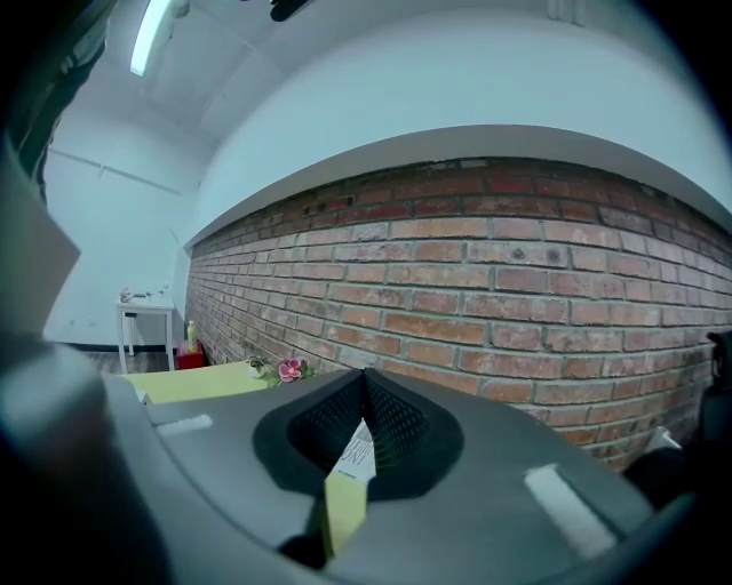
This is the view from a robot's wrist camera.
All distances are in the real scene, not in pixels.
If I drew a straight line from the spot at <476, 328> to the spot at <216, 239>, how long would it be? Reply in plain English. The spot at <216, 239> lies at a distance from the spot at <476, 328> of about 168.2 centimetres.
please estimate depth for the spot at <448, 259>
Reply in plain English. The distance between the lens and the spot at <448, 259> is 36.2 centimetres.
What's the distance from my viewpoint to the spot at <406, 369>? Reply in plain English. The spot at <406, 369> lies at roughly 37.6 centimetres from the camera.
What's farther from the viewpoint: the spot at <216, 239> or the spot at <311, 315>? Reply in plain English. Ranking the spot at <216, 239> and the spot at <311, 315> by depth, the farther comes out as the spot at <216, 239>.
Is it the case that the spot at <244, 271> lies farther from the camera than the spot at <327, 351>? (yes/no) yes
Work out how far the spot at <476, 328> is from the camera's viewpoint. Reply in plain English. Relative to the camera, the spot at <476, 328> sits at a depth of 32.1 centimetres.
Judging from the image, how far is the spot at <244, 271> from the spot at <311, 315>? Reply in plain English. The distance of the spot at <244, 271> from the spot at <311, 315> is about 54.2 centimetres.
